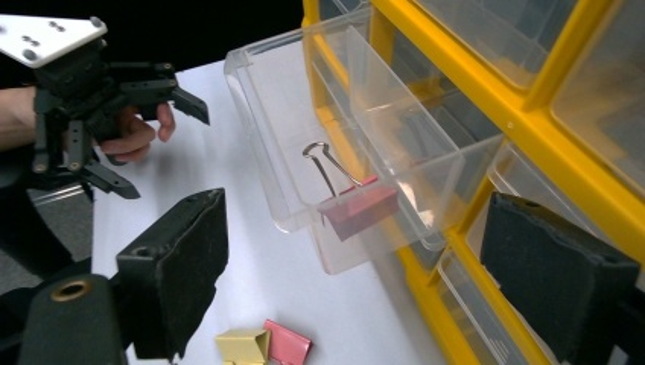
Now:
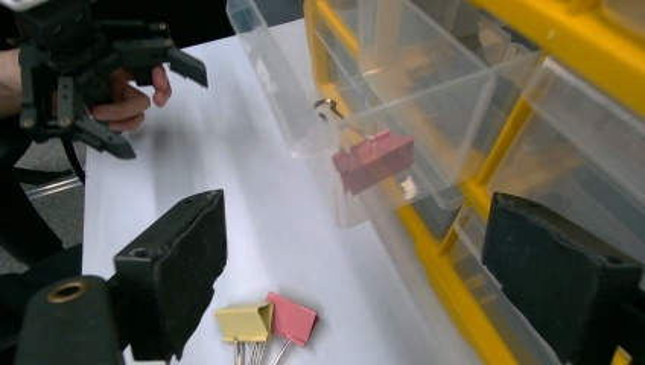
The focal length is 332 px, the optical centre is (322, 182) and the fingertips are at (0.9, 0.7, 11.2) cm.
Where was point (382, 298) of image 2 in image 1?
[374, 325]
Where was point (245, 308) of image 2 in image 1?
[243, 336]
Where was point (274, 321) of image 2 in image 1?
[271, 348]
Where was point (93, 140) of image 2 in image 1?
[100, 183]
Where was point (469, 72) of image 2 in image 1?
[442, 153]
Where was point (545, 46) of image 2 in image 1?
[506, 132]
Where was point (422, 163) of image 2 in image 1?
[407, 212]
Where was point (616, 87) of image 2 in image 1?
[562, 181]
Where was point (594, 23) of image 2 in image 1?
[544, 121]
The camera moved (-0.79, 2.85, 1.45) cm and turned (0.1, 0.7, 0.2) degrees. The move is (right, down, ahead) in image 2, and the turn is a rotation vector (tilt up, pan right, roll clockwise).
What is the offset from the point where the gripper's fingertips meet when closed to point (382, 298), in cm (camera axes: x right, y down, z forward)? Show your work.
In image 1: (374, 325)
Lens distortion: small
Without the rotation = (374, 325) rotated by (-0.1, -0.7, -0.2) degrees = (370, 325)
Shift in y = 325 - 298 = 27 px
Pixels from centre = 325 - 182 = 143 px
Depth = (focal length * move down - pixels from centre * move ahead) / shift = (332 * 2.85 - 143 * 1.45) / 27 = (946.2 - 207.35) / 27 = 738.85 / 27 = 27.4 cm
Right of the camera = (x - centre x) * depth / focal length = (382 - 322) * 27.4 / 332 = 5.0 cm
Down from the camera = (y - centre y) * depth / focal length = (298 - 182) * 27.4 / 332 = 9.6 cm
From the fingertips = (right, down, depth) - fingertips = (5.0, 9.6, 27.4) - (0.9, 0.7, 11.2) = (4.1, 8.9, 16.2) cm
Between the fingers? no
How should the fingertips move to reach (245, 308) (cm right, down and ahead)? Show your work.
In image 1: (243, 336)
Lens distortion: small
Without the rotation = (243, 336) rotated by (-0.1, -0.7, -0.2) degrees = (239, 337)
Shift in y = 337 - 308 = 29 px
Pixels from centre = 337 - 182 = 155 px
Depth = (focal length * move down - pixels from centre * move ahead) / shift = (332 * 2.85 - 155 * 1.45) / 29 = (946.2 - 224.75) / 29 = 721.45 / 29 = 24.9 cm
Right of the camera = (x - centre x) * depth / focal length = (245 - 322) * 24.9 / 332 = -5.8 cm
Down from the camera = (y - centre y) * depth / focal length = (308 - 182) * 24.9 / 332 = 9.4 cm
From the fingertips = (right, down, depth) - fingertips = (-5.8, 9.4, 24.9) - (0.9, 0.7, 11.2) = (-6.7, 8.7, 13.7) cm
Between the fingers? no
